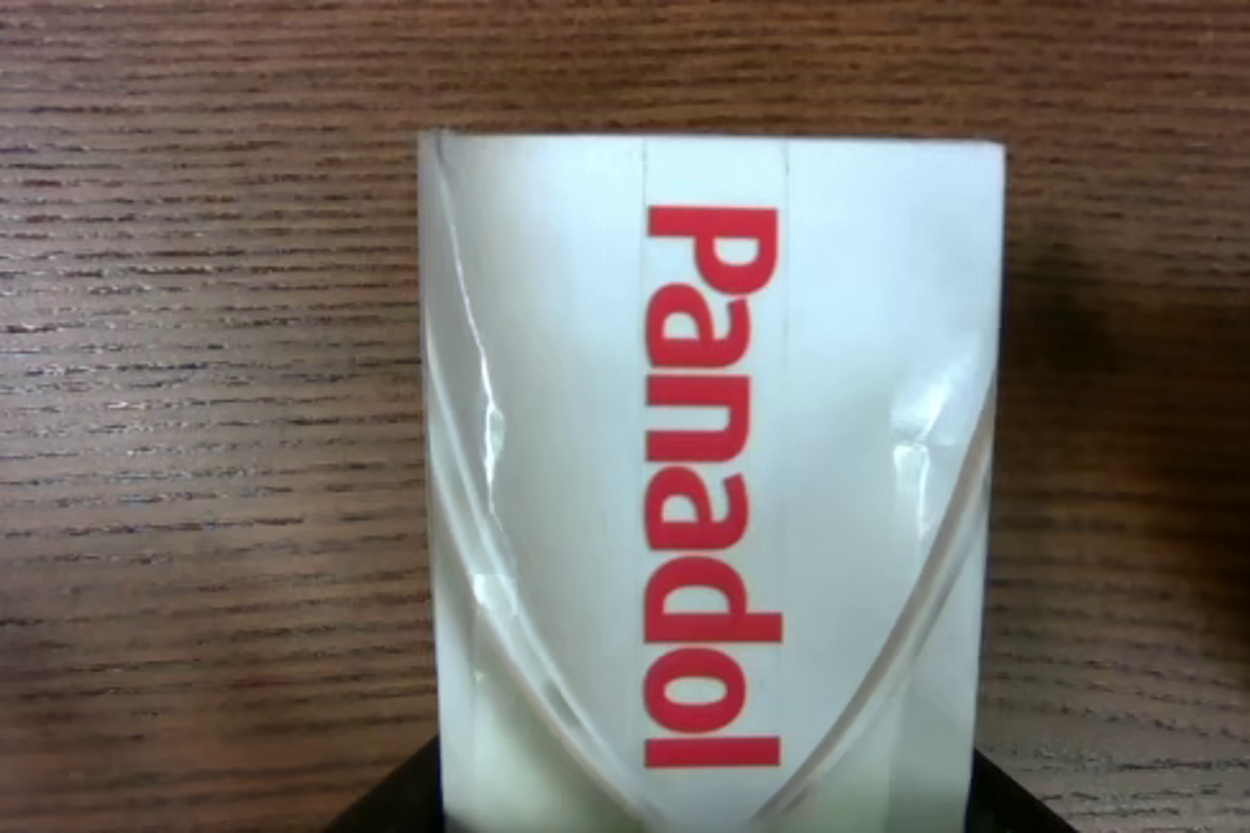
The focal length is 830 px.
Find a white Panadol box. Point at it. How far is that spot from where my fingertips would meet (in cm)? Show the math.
Where the fingertips would meet: pixel (715, 764), depth ≈ 9.5 cm
White Panadol box: pixel (710, 298), depth ≈ 6.7 cm
Ahead = object depth - fingertip depth = 6.7 - 9.5 = -2.8 cm
Right of the fingertips ≈ 0.0 cm
Down from the fingertips ≈ -4.8 cm
Total distance = √(ahead² + right² + down²) = √((-2.8)² + 0.0² + (-4.8)²) = 5.6 cm
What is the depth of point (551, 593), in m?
0.069
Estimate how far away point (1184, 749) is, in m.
0.105
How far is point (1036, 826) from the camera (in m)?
0.068
